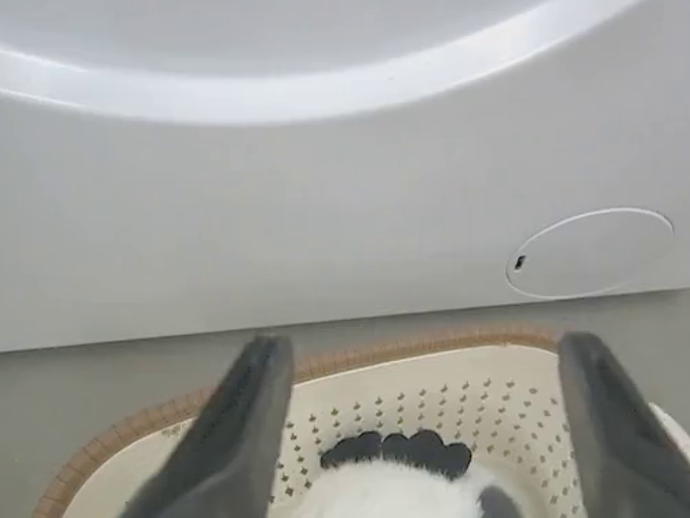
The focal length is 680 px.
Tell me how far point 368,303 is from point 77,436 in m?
0.224

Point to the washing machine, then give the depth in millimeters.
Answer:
[254,152], 345 millimeters

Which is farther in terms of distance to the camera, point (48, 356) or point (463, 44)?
point (48, 356)

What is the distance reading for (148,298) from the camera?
454mm

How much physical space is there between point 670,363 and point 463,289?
7.08 inches

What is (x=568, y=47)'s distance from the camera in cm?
29.9

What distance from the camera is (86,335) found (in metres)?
0.490

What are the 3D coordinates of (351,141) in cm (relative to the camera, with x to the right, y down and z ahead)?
(0.3, -5.7, 34.2)

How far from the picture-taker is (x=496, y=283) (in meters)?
0.470

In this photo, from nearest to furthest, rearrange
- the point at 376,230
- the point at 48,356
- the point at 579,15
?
the point at 579,15
the point at 376,230
the point at 48,356

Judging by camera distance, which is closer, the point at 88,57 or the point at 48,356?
the point at 88,57

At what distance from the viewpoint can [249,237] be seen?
1.325 ft

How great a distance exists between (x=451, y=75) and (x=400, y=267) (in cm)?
16.0

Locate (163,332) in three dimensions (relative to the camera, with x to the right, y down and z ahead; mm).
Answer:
(-128, 53, 495)

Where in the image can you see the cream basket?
(113, 440)

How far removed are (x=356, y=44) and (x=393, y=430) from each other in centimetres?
21.9

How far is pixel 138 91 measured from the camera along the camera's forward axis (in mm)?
322

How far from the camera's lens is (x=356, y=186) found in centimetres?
37.2

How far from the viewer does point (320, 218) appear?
1.294 feet
